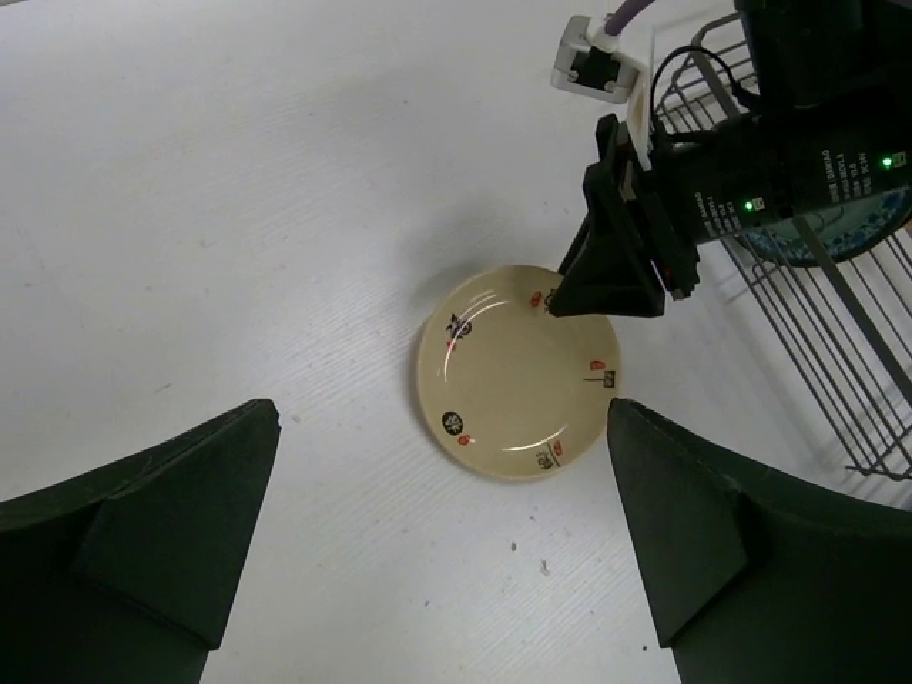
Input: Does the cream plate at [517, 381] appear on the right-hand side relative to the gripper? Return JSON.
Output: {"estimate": true}
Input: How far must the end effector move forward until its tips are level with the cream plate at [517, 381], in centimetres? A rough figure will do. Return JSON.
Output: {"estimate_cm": 16}
